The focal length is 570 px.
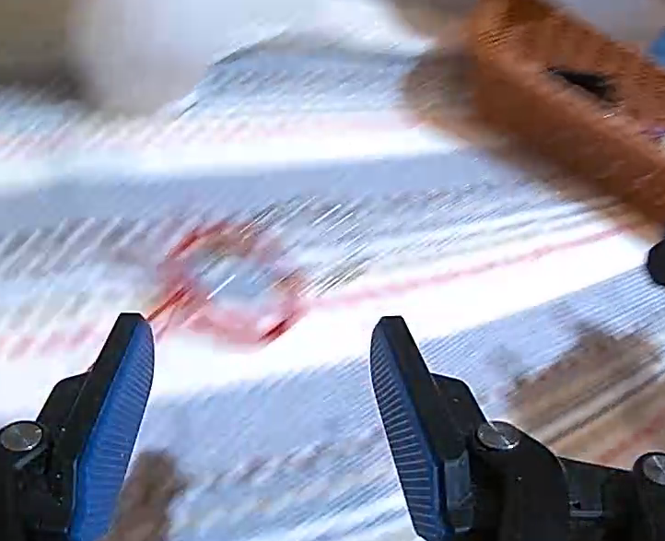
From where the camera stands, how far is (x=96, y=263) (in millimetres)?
237

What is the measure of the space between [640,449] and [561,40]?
1.212 ft

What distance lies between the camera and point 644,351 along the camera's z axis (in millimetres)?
291

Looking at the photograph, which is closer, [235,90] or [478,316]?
[478,316]

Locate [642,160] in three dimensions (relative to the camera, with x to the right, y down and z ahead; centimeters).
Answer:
(21.1, -6.5, 33.8)

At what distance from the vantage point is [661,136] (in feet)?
1.360

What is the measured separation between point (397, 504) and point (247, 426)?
6.5cm

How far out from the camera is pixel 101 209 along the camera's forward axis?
0.844ft

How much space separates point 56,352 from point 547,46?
467 millimetres

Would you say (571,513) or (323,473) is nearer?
(571,513)

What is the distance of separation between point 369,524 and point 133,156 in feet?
0.713

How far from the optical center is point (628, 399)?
26.6cm

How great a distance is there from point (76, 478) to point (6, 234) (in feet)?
0.661

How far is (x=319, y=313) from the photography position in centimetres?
25.5

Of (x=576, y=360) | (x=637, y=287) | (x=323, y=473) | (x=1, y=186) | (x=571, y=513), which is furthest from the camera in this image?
(x=637, y=287)

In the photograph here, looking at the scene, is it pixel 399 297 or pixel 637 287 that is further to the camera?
pixel 637 287

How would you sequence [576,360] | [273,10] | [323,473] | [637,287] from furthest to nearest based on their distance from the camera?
[273,10], [637,287], [576,360], [323,473]

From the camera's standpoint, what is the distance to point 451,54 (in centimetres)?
45.3

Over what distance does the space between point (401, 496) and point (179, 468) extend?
0.275 ft

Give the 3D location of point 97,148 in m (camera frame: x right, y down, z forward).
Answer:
(-0.127, -0.064, 0.282)

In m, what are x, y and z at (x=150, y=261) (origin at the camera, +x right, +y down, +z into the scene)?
(-0.081, -0.003, 0.247)

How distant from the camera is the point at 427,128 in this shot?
1.239 ft

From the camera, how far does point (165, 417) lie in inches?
7.99
